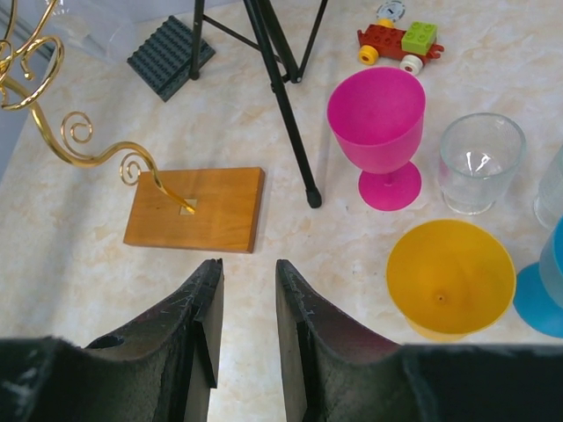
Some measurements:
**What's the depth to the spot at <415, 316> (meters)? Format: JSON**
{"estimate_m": 0.280}

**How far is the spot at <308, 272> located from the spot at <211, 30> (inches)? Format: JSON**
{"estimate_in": 19.4}

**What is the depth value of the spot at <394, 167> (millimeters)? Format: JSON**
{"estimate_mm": 370}

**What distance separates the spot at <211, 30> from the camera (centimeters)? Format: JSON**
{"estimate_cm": 69.6}

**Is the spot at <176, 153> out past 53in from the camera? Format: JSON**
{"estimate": false}

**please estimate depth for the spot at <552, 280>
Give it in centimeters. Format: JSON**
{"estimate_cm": 27.2}

